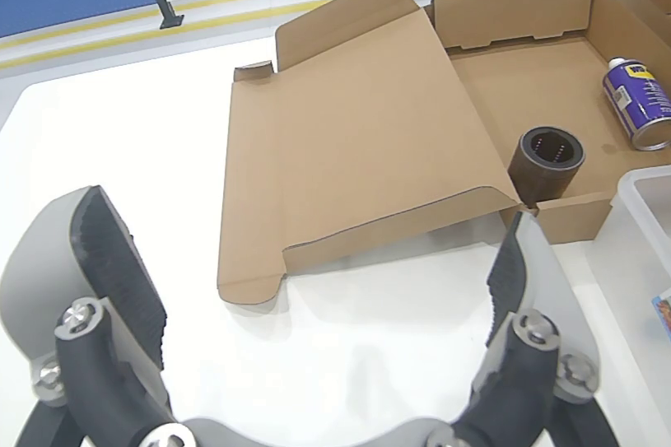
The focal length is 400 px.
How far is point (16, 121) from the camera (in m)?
0.584
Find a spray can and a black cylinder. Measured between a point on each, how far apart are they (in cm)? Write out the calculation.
Spray can: pixel (650, 119), depth: about 36.1 cm
Black cylinder: pixel (547, 158), depth: about 34.0 cm
Offset in the image plane: about 12.4 cm
Depth offset = 36.1 - 34.0 = 2.1 cm
Distance = sqrt(offset in the image plane^2 + depth offset^2) = sqrt(12.4^2 + 2.1^2) = 12.6 cm
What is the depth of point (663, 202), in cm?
28.9
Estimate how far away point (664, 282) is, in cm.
23.2
